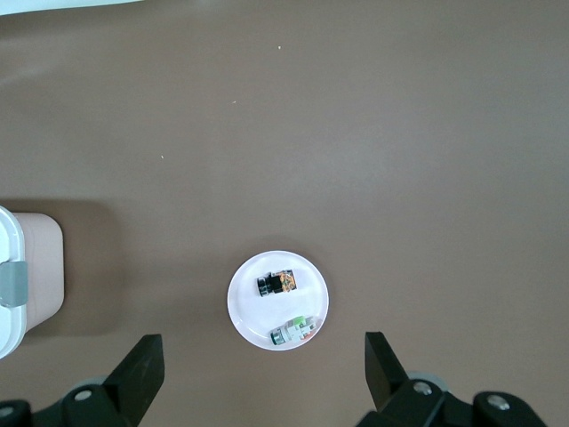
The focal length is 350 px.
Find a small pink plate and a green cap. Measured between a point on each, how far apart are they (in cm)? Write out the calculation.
Small pink plate: at (253, 311), depth ≈ 64.1 cm
Green cap: at (295, 332), depth ≈ 61.1 cm
Offset in the image plane ≈ 8.2 cm
Depth offset = 64.1 − 61.1 = 3.0 cm
Distance = √(offset in the image plane² + depth offset²) = √(8.2² + 3.0²) = 8.7 cm
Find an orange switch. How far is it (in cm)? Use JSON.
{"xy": [277, 283], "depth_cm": 61.3}
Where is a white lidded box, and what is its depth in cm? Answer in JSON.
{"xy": [40, 268], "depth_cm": 56.6}
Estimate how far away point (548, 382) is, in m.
0.639
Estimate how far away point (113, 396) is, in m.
0.112
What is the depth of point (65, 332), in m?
0.652
